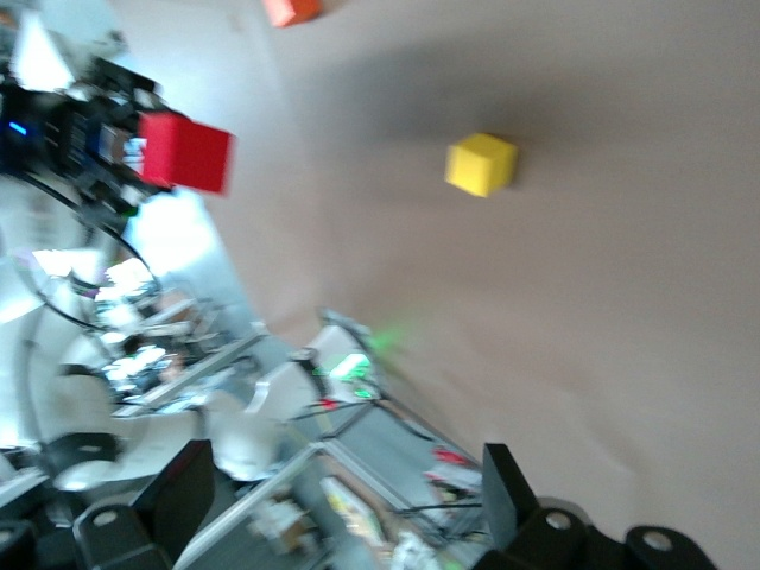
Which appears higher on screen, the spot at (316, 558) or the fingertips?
The fingertips.
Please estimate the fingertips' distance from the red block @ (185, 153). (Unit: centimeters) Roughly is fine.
26 centimeters.
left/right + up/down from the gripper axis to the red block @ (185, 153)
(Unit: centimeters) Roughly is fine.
Left 13 centimeters; up 14 centimeters.
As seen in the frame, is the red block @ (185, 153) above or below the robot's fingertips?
Above.
